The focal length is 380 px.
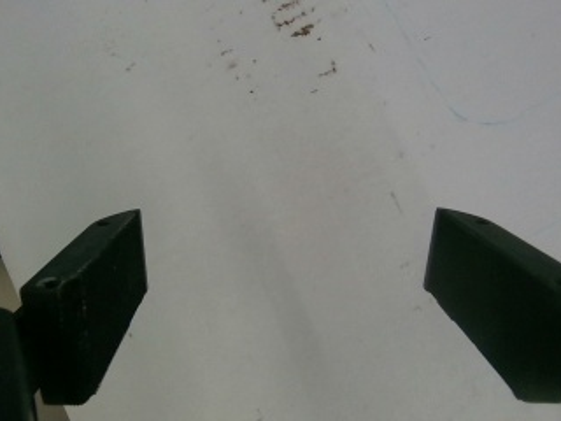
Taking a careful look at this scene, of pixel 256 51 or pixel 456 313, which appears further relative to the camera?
pixel 256 51

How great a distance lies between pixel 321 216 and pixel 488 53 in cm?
16.2

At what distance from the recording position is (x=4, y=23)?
240mm

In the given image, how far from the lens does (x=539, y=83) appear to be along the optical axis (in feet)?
0.885

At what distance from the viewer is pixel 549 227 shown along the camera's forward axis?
0.257 m

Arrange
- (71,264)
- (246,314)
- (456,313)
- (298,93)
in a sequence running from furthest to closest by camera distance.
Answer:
(298,93), (246,314), (456,313), (71,264)

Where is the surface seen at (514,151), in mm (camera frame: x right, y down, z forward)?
(153, -39, 261)

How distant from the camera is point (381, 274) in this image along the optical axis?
24.2cm

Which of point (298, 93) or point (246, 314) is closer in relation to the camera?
point (246, 314)

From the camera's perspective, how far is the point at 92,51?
243mm

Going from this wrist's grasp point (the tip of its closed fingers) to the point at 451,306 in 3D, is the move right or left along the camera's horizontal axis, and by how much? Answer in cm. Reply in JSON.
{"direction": "right", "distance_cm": 4.1}

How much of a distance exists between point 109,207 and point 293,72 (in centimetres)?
14.8

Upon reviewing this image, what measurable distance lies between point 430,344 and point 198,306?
0.469ft

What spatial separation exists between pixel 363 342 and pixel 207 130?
0.164 metres

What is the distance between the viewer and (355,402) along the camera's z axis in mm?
230

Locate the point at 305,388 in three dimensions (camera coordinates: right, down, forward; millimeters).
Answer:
(15, 106, 229)

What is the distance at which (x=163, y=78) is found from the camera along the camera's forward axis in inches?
9.66

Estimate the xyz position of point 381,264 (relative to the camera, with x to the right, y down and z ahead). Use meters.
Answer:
(0.062, 0.033, 0.243)

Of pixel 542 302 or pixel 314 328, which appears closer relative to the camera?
pixel 542 302

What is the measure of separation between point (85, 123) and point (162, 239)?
9.1 centimetres

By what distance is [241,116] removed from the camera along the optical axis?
0.247 metres

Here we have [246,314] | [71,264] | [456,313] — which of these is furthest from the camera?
[246,314]

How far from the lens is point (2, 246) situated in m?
0.222

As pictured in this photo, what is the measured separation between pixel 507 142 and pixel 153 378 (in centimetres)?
27.0

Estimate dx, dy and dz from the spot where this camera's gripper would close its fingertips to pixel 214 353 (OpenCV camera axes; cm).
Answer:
(-4.0, 7.9, 11.3)

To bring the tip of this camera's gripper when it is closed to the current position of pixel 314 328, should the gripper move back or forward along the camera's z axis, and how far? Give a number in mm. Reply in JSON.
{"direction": "forward", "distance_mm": 121}

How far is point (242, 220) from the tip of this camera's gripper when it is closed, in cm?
12.8
